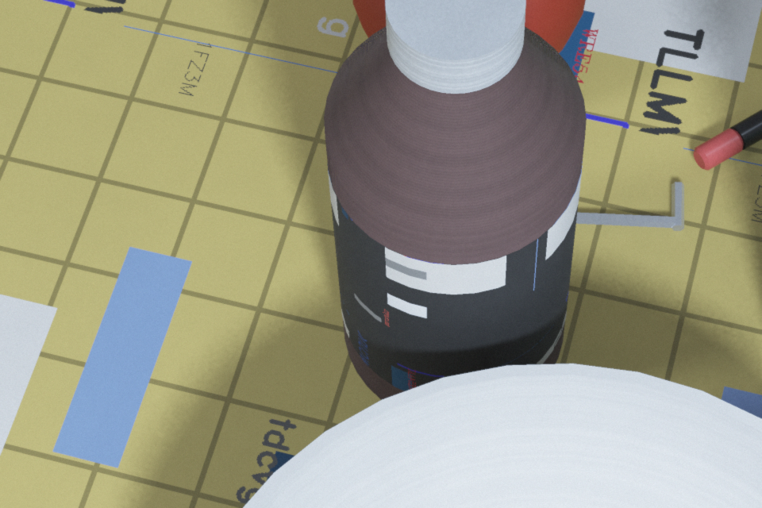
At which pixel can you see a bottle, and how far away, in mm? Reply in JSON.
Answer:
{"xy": [453, 192], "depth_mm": 475}

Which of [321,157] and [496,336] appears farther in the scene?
[321,157]

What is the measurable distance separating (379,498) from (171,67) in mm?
165

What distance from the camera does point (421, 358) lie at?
21.30 inches

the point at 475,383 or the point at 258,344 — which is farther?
the point at 258,344

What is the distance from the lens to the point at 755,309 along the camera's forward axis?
1.931 feet

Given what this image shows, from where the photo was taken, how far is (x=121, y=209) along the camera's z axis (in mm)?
609

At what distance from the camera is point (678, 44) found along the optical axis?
0.63 m

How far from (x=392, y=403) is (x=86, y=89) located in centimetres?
16.7

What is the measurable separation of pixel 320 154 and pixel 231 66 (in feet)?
0.13

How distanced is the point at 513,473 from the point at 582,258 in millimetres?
82

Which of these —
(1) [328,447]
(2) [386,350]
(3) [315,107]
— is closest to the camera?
(1) [328,447]

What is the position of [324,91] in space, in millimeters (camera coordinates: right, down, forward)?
(-17, -48, 626)

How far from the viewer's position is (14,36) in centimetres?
63.9

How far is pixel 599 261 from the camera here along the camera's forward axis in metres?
0.60

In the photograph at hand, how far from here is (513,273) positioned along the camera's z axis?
504 mm

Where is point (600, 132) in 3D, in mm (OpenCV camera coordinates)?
(64, -35, 617)

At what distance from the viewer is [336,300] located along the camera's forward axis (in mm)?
593
